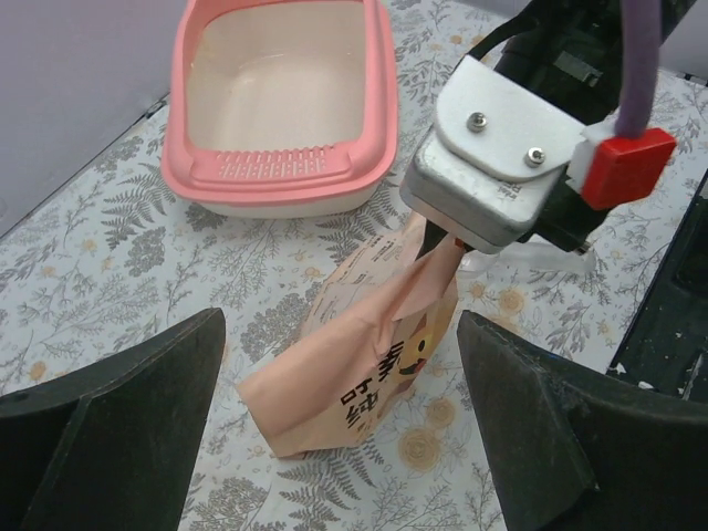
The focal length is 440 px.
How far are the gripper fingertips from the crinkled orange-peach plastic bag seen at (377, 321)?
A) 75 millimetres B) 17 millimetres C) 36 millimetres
C)
